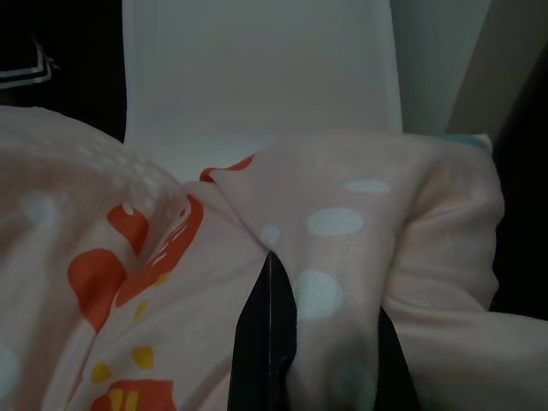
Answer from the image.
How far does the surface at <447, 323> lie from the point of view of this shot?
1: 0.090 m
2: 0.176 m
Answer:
1
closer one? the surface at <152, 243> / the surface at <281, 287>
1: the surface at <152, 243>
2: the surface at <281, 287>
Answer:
2
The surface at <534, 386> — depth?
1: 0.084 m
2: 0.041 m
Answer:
1
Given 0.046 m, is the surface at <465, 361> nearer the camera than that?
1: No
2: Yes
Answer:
1
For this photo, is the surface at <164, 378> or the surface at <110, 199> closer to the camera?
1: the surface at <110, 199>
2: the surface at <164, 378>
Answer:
2
